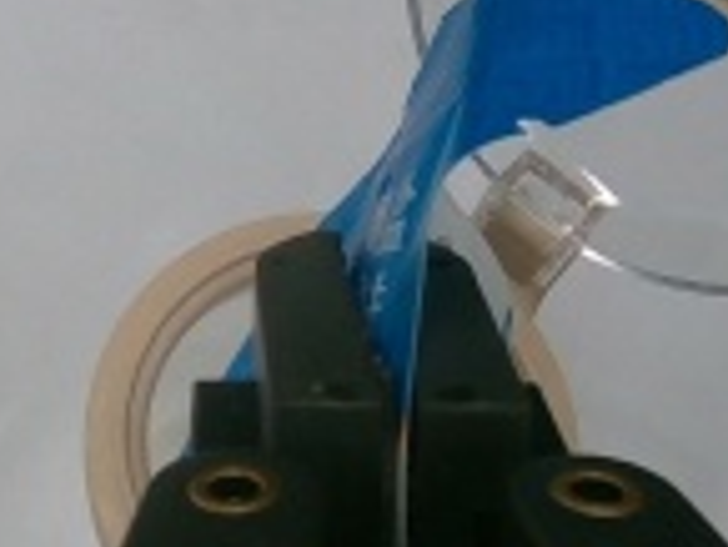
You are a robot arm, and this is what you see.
Query: From this vantage point, how far off is the spot at (42, 419), in cm? Roughly is fine. Format: JSON
Result: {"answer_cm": 26}
Query: How far away does the spot at (635, 288) sit from the point where this was shot, in cm? Roughly is fine. Format: JSON
Result: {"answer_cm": 30}
Query: what's the real distance the spot at (635, 288) to the spot at (449, 403)
Report lengths in cm. Roughly is fine. Format: JSON
Result: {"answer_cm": 23}
Query: Could you estimate how far the spot at (253, 188) is from the camera, in cm? Roughly is fine. Format: JSON
Result: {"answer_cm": 29}
Query: In terms of distance to the camera, which is greater: the spot at (464, 293) or the spot at (449, 403)? Format: JSON
Result: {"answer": "spot at (464, 293)"}
